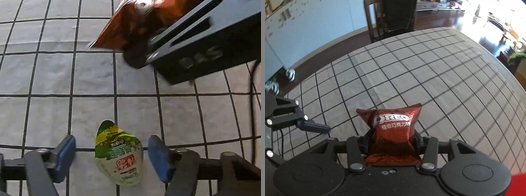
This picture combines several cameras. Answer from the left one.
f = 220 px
19 mm wide hole, the green cup at (119, 156) pass or not -> No.
As seen in the photo, which lies farther from the camera: the cloth at (45, 69) or the green cup at (119, 156)? -> The cloth.
How far does the packet at (143, 20) lie from the point of view of this shot in mm? -> 147 mm.
Estimate how far the packet at (143, 20) lies from the green cup at (119, 156) in the physical scene. I need it in mm. -> 94 mm.
